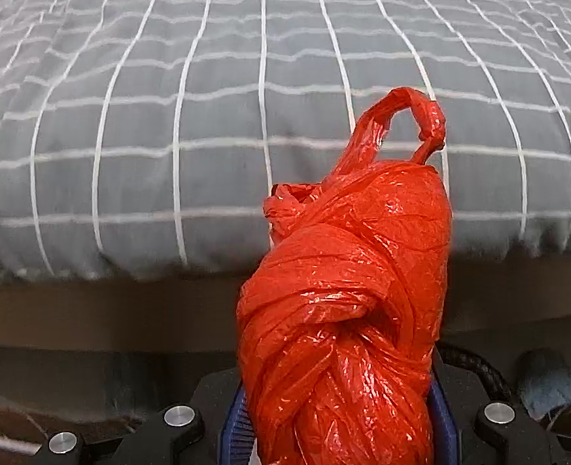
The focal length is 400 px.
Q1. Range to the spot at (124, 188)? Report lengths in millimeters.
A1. 203

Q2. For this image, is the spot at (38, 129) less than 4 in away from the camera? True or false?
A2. false

